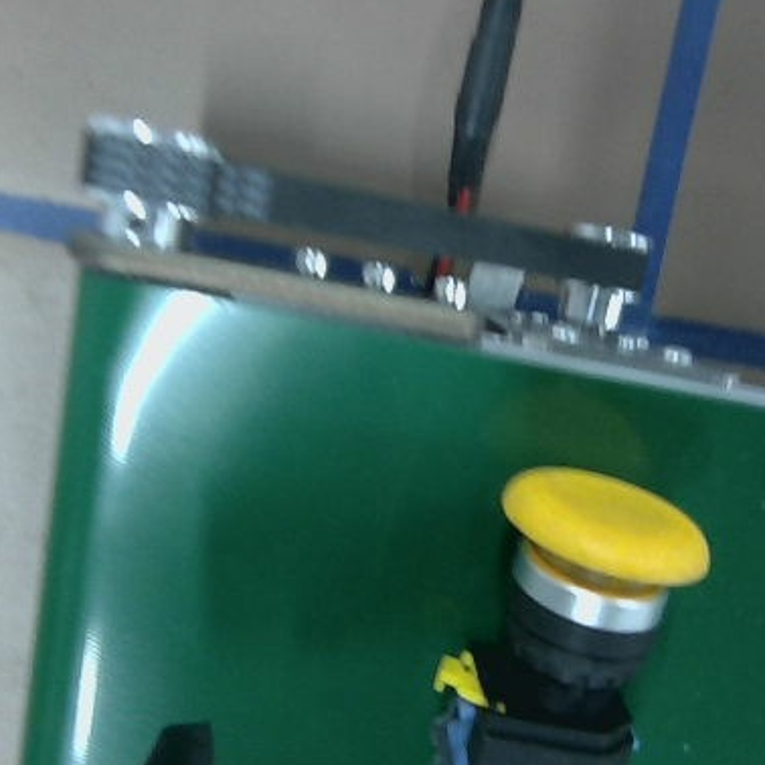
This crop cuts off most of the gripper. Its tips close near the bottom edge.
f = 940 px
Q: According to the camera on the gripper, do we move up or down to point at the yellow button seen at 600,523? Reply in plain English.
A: Up, toward the yellow button seen at 600,523.
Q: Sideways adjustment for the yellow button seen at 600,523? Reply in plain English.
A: Best guess: 0.9 inches to the right.
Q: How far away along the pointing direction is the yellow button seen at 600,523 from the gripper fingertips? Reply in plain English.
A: 0.9 inches.
